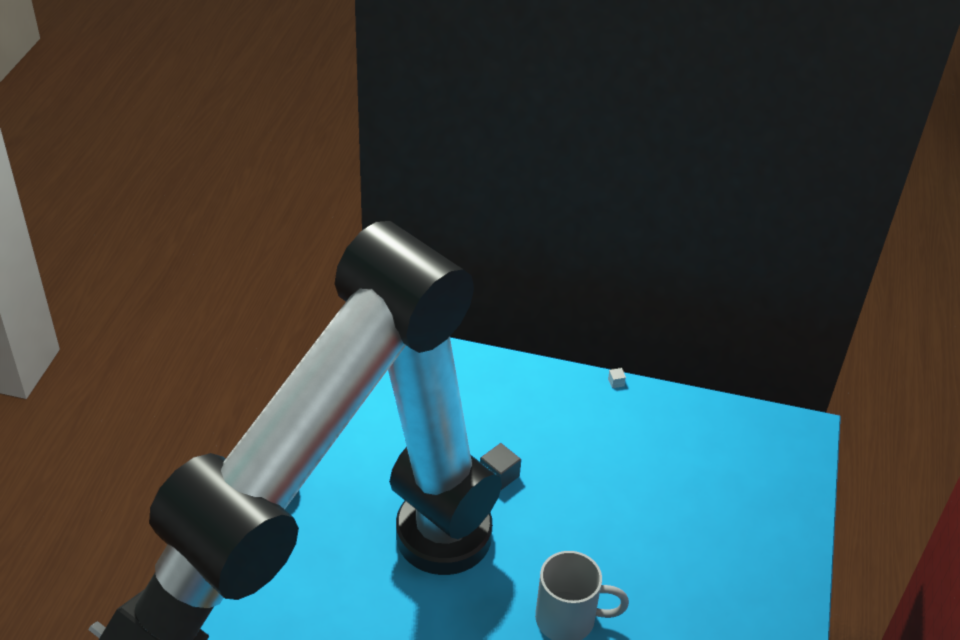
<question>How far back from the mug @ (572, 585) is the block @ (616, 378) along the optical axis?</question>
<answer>It's 0.9 feet farther away.</answer>
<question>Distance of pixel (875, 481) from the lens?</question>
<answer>Roughly 9.4 feet.</answer>
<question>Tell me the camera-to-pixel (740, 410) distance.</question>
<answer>Roughly 6.1 feet from the viewpoint.</answer>
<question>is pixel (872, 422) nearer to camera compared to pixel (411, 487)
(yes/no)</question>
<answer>No.</answer>
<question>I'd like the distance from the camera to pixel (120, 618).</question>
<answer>About 4.0 feet from the camera.</answer>
